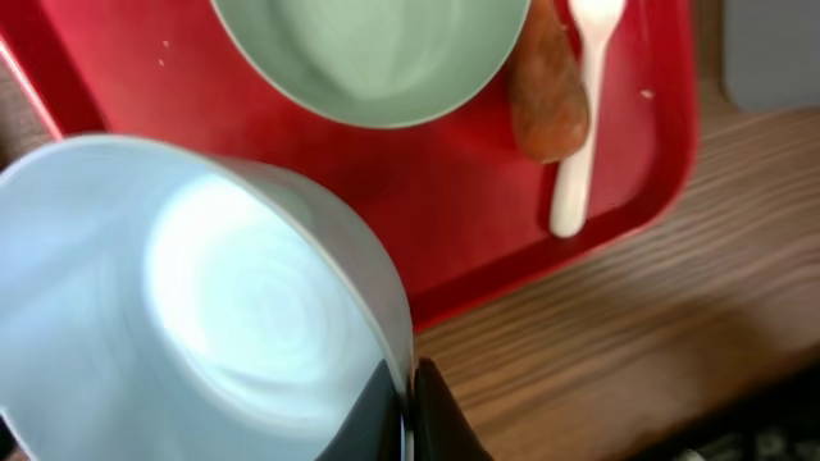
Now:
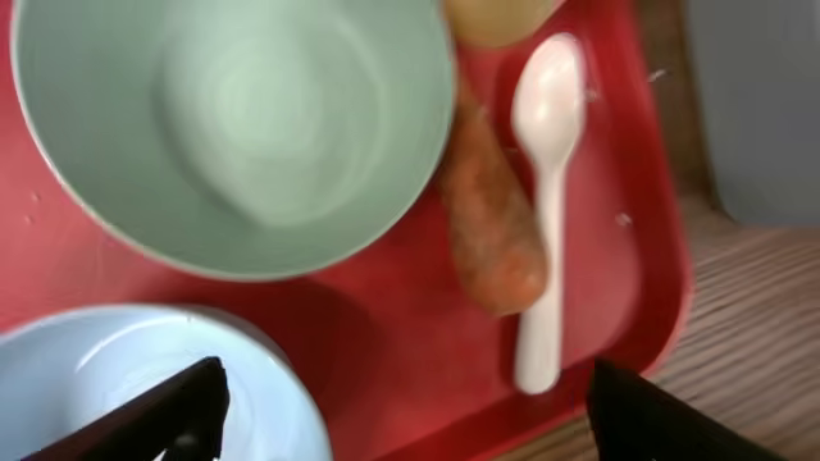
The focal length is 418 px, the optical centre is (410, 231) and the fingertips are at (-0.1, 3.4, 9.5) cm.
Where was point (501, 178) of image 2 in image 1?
[559, 43]
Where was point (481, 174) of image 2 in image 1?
[544, 39]
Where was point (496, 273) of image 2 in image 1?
[548, 124]
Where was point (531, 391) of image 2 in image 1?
[561, 234]
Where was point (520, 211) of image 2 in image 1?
[572, 72]
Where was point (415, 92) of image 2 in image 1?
out of view
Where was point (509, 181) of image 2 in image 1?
[565, 47]
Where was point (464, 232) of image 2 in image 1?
[525, 89]
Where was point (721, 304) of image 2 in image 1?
[714, 175]
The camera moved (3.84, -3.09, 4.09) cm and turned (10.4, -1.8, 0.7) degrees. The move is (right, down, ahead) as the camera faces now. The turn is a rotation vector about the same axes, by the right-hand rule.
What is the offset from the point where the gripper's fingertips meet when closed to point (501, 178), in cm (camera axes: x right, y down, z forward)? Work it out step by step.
Same point in image 1: (559, 43)
Lens distortion: small
Corrected for the turn = (559, 43) rotated by (-10.4, 1.8, -0.7) degrees = (563, 125)
Shift in x = 563 - 501 = 62 px
Pixels from centre = 563 - 410 = 153 px
Depth = (focal length * move right - pixels from centre * move ahead) / shift = (418 * 3.84 - 153 * 4.09) / 62 = (1605.12 - 625.77) / 62 = 979.35 / 62 = 15.8 cm
Right of the camera = (x - centre x) * depth / focal length = (501 - 410) * 15.8 / 418 = 3.4 cm
Down from the camera = (y - centre y) * depth / focal length = (178 - 231) * 15.8 / 418 = -2.0 cm
From the fingertips = (right, down, depth) - fingertips = (3.4, -2.0, 15.8) - (-0.1, 3.4, 9.5) = (3.5, -5.4, 6.3) cm
If I closed now, would that point be between the fingertips? no
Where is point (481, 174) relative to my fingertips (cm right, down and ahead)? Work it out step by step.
Same point in image 1: (544, 39)
Lens distortion: small
Corrected for the turn = (544, 39) rotated by (-10.4, 1.8, -0.7) degrees = (548, 122)
Shift in x = 548 - 481 = 67 px
Pixels from centre = 548 - 410 = 138 px
Depth = (focal length * move right - pixels from centre * move ahead) / shift = (418 * 3.84 - 138 * 4.09) / 67 = (1605.12 - 564.42) / 67 = 1040.7 / 67 = 15.5 cm
Right of the camera = (x - centre x) * depth / focal length = (481 - 410) * 15.5 / 418 = 2.6 cm
Down from the camera = (y - centre y) * depth / focal length = (174 - 231) * 15.5 / 418 = -2.1 cm
From the fingertips = (right, down, depth) - fingertips = (2.6, -2.1, 15.5) - (-0.1, 3.4, 9.5) = (2.7, -5.5, 6.0) cm
If I closed now, would that point be between the fingertips? no
